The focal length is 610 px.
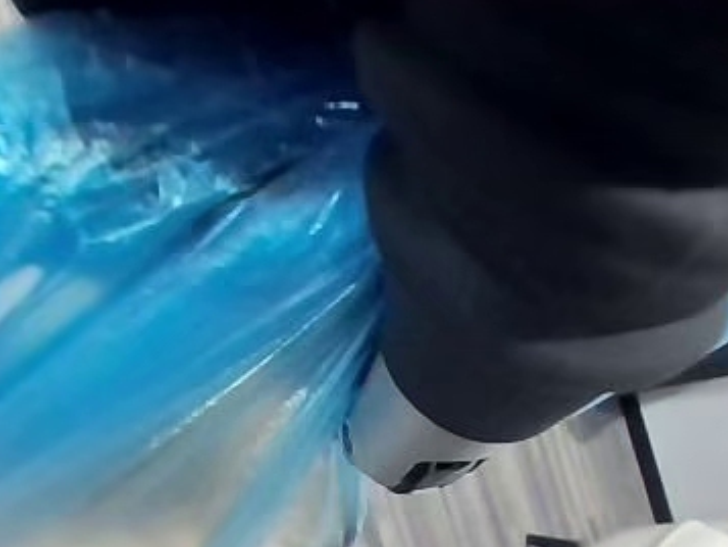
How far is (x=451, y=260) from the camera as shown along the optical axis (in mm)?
74

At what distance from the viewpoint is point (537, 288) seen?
0.226 ft

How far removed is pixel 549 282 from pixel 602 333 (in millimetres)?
14

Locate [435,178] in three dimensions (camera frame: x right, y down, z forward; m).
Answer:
(0.008, -0.010, 0.070)

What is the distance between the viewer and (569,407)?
9.6 cm

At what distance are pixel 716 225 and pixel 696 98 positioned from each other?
0.048 ft

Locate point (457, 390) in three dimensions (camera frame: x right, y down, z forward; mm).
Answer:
(15, 18, 94)

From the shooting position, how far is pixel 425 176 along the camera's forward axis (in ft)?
0.23

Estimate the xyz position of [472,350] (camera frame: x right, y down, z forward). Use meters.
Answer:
(0.015, 0.010, 0.083)

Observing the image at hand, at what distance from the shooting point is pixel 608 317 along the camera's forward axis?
0.235ft

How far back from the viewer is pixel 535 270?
67mm

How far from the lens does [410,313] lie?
84mm

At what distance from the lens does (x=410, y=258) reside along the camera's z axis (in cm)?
7.8

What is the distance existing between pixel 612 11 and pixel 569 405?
65mm

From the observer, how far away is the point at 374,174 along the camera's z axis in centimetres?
8.1
